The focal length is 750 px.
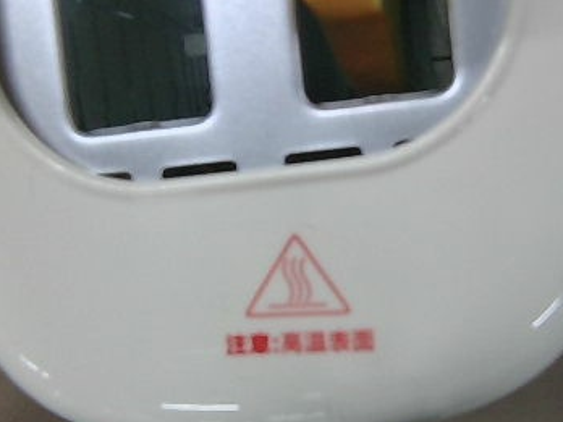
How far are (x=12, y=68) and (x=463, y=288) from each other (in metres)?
0.088

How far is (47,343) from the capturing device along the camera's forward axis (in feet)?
0.443

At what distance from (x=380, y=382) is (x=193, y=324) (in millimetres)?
33

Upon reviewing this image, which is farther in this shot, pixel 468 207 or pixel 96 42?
pixel 96 42

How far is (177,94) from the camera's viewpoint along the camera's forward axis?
157 millimetres

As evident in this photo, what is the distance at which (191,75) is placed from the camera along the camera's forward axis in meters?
0.155

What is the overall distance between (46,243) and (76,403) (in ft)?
0.094

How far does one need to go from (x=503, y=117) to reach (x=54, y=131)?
0.078 metres

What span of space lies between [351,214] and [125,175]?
0.041 m

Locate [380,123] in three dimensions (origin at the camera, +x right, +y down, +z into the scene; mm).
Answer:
(17, -15, 127)

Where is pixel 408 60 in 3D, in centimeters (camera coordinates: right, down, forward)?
(2.4, -2.9, 14.1)

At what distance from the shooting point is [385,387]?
0.125 metres

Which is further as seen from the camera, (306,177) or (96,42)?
(96,42)

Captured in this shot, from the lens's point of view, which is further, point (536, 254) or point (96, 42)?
point (96, 42)

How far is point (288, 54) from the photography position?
0.429 ft

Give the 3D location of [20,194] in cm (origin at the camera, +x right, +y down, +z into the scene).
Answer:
(-4.4, -0.3, 13.4)

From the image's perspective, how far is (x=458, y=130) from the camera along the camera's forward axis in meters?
0.121

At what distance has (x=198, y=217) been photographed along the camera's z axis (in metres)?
0.128

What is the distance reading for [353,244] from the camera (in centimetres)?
12.4

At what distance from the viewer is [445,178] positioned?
12.2 centimetres

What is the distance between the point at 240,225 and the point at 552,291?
54 millimetres
